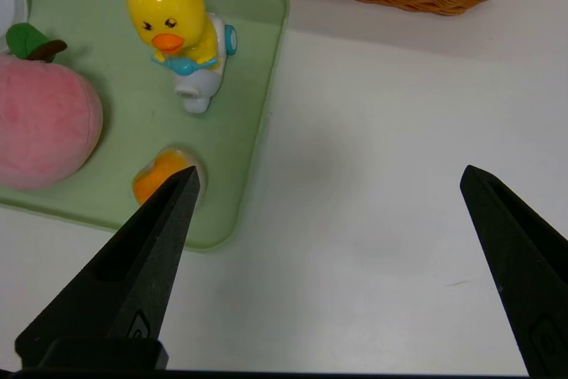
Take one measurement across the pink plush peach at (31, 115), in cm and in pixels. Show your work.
Actual span ≈ 10.4 cm
Endpoints: (31, 60), (31, 189)
Span in pixels = 189 - 60 = 129 px
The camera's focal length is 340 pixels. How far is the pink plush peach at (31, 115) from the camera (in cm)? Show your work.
Distance from the camera = focal length * actual span / span in pixels = 340 * 10.4 / 129 = 27.4 cm
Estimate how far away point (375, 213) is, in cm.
31.1
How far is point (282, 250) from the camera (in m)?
0.31
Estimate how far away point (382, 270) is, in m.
0.30
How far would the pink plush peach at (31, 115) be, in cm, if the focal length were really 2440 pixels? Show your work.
Distance from the camera = focal length * actual span / span in pixels = 2440 * 10.4 / 129 = 196.7 cm
